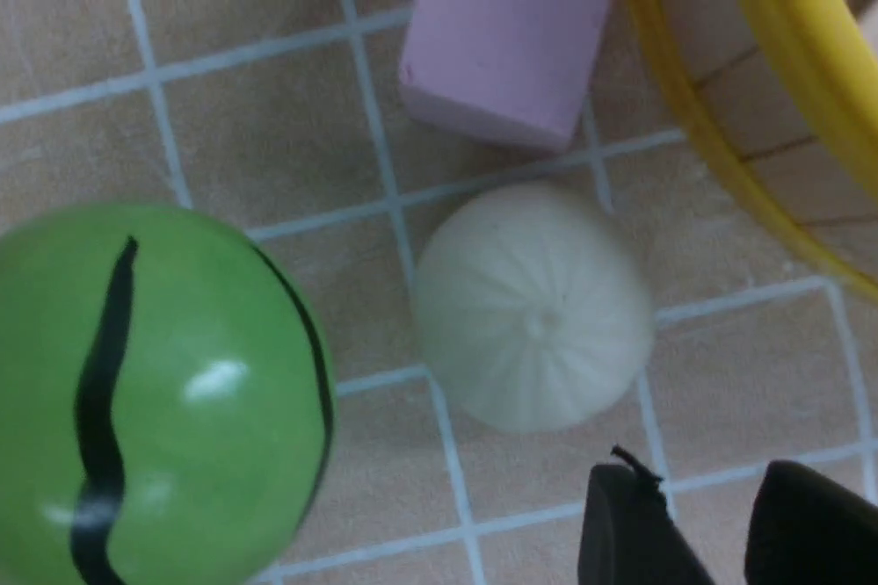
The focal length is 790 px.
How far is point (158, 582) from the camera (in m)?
0.130
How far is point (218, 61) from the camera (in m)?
0.186
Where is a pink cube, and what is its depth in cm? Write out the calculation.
Pixel: (500, 54)
Endpoints: (403, 52), (590, 76)
Size in pixels = sqrt((590 - 403)^2 + (76 - 52)^2) = 189 px
Physical size ≈ 3.6 cm
Depth = focal length * physical size / size in pixels = 790 * 3.6 / 189 = 15.0 cm
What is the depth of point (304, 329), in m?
0.142
